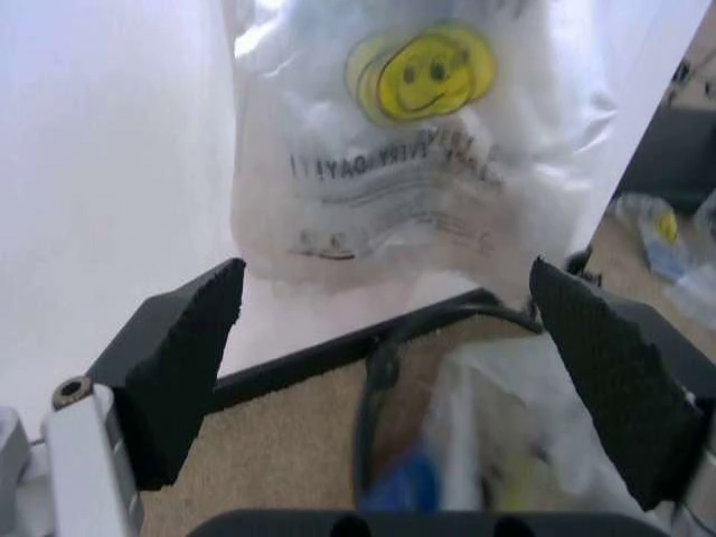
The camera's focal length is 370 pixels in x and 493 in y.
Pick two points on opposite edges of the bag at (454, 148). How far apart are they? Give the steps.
True span ≈ 30.7 cm
Edge pixels: (236, 148), (600, 148)
Span in the image = 600 - 236 = 364 px
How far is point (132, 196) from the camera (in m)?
0.33
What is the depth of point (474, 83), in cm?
34.0
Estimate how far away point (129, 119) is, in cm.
30.0
